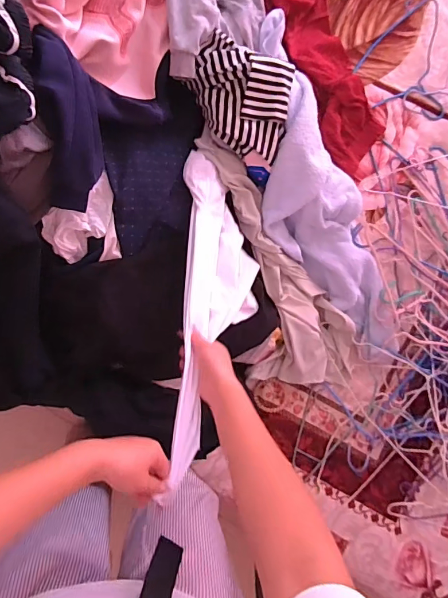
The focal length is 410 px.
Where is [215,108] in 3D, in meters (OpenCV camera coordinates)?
(-0.019, -0.373, 0.768)

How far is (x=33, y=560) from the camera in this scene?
582 mm

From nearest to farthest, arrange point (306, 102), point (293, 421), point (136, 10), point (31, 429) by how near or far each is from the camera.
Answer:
point (136, 10) → point (306, 102) → point (293, 421) → point (31, 429)

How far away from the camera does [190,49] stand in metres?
0.690

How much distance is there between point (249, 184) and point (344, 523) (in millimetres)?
717

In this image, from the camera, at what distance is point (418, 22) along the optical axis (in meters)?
1.002

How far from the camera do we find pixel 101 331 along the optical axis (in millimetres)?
796

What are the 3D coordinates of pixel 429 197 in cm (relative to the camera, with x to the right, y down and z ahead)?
(46.4, -24.1, 98.8)

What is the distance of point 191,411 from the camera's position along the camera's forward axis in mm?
611

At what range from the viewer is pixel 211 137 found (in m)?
0.809

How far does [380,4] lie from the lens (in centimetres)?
99.9

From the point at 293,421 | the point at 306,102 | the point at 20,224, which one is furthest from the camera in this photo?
the point at 293,421

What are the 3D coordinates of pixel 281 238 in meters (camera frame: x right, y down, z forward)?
(0.114, -0.131, 0.865)

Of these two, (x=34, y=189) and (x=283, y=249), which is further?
(x=283, y=249)

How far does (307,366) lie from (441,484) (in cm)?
36.2

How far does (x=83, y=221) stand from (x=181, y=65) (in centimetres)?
34.2

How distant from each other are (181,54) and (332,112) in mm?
397

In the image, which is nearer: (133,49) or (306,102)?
(133,49)

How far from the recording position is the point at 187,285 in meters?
0.696

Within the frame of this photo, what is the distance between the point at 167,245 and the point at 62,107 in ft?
1.018

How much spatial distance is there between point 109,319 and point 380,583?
781 millimetres

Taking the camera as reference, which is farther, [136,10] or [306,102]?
[306,102]

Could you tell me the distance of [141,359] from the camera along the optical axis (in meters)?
0.824
